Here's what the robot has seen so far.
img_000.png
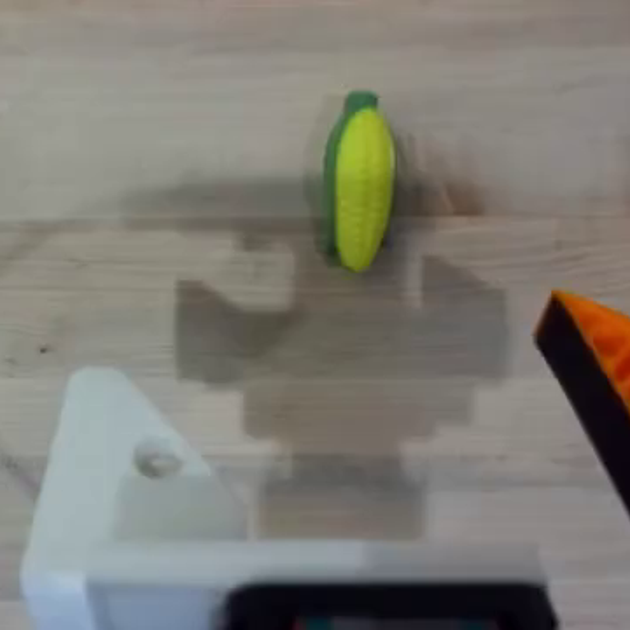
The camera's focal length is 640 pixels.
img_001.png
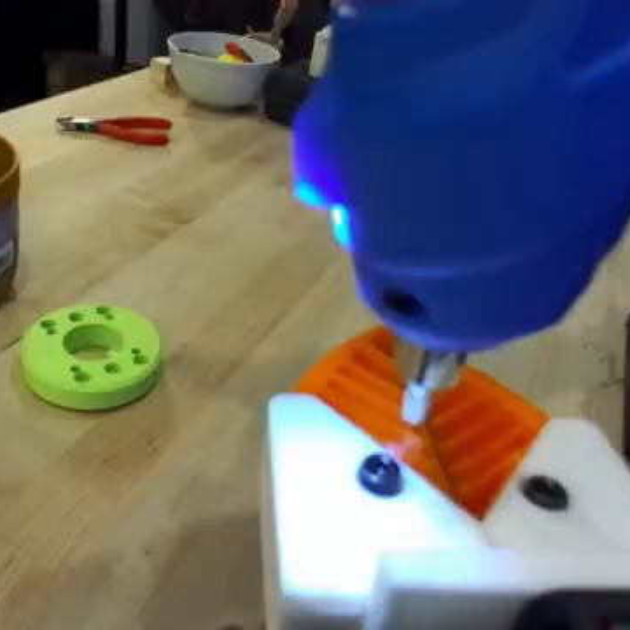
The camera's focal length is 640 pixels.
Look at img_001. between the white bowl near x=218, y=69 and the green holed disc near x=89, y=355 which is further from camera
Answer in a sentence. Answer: The white bowl, it's more distant.
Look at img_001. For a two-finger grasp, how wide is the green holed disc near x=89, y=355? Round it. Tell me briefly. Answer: Looks like 9 cm.
